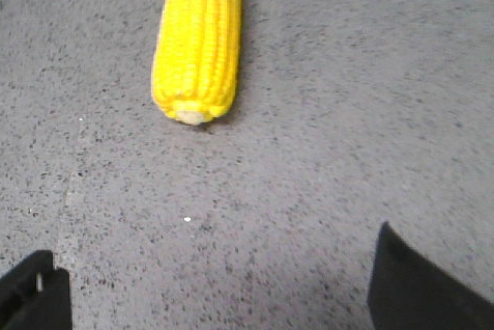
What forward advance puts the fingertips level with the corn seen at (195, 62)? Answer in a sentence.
For the fingertips to be even with the corn, the arm must advance 0.195 m.
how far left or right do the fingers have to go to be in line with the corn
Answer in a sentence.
For the fingers to line up with the corn, the hand should shift 0.011 m left.
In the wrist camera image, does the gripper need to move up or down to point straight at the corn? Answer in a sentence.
To aim directly at the corn, the end effector must shift, in its own camera frame, up.
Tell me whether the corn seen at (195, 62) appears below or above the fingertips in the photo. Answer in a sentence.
The corn seen at (195, 62) appears above the fingertips in the photo.
